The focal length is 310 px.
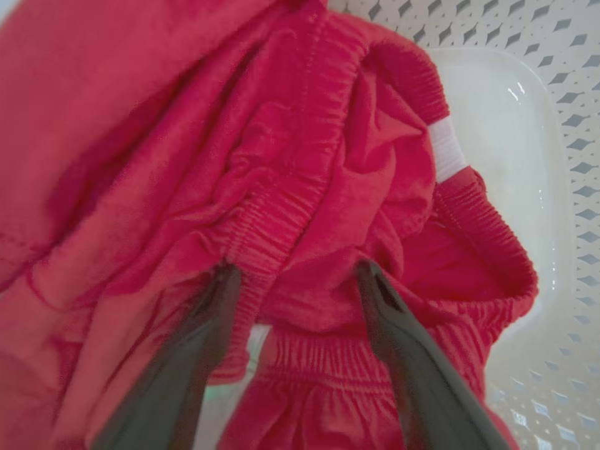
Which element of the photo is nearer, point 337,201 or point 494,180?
point 337,201

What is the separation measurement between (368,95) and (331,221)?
4.4 cm

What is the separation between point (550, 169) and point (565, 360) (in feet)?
0.295

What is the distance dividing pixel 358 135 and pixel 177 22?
6.5cm

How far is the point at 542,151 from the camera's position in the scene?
131 millimetres

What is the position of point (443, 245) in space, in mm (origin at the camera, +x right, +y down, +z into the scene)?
(59, 9, 126)

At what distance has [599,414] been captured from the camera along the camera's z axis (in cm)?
12.0

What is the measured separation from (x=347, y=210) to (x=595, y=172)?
0.368 feet

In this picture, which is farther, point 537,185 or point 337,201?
point 537,185

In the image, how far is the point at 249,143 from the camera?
0.100m

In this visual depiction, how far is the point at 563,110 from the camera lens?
12.1 cm

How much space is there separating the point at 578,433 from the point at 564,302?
5.6cm

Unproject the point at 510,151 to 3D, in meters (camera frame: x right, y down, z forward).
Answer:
(0.097, -0.034, 0.136)

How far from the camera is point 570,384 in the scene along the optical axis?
13.2 cm

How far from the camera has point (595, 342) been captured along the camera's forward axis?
13.1 centimetres

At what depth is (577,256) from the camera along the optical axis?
13.5 centimetres

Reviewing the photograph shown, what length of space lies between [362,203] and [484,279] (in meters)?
0.064

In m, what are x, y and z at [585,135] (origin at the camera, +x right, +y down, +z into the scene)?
(0.118, -0.037, 0.119)

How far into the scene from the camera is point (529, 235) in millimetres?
143

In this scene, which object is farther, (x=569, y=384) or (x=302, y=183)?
(x=569, y=384)

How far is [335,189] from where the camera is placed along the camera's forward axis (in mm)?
100
